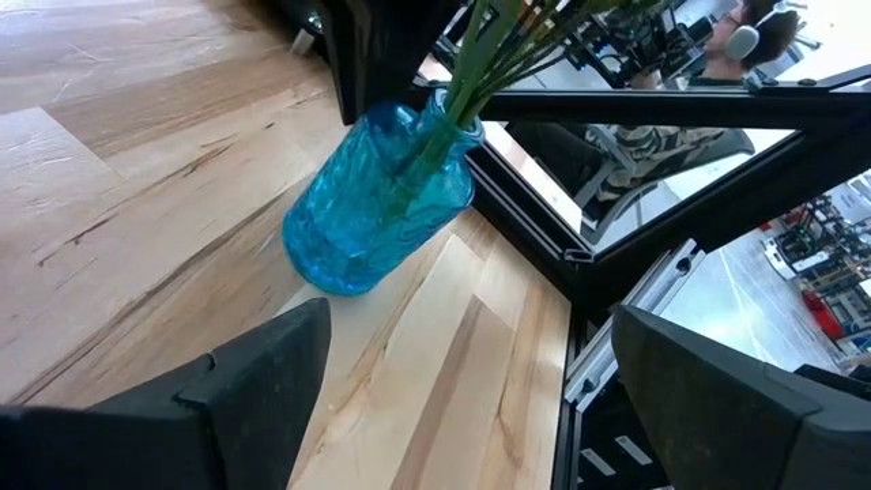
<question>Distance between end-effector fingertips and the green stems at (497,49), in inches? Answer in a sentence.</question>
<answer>The distance from the fingertips to the green stems at (497,49) is 4.1 in.</answer>
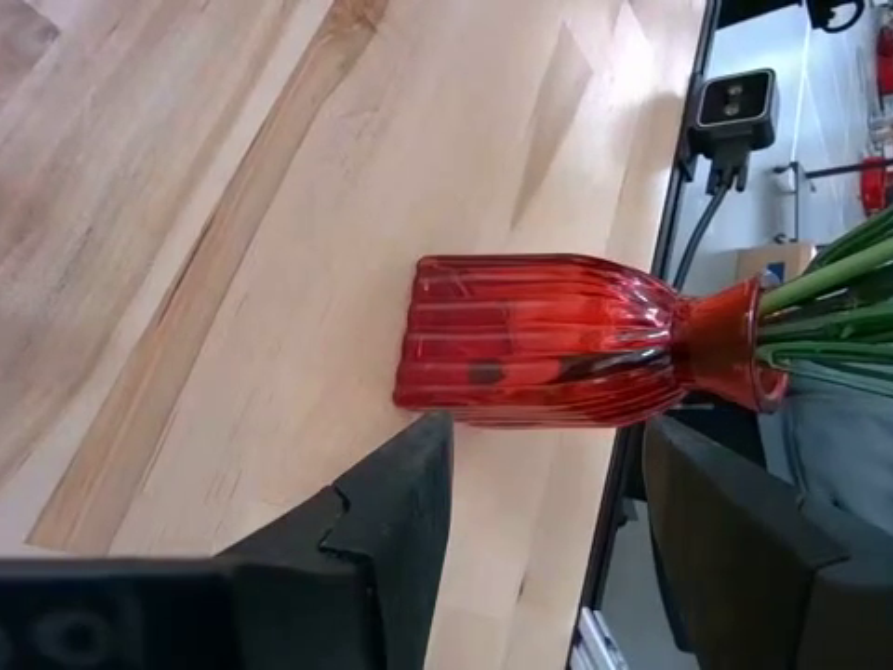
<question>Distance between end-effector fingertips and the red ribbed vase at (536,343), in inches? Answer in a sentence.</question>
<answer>The distance from the fingertips to the red ribbed vase at (536,343) is 2.6 in.</answer>
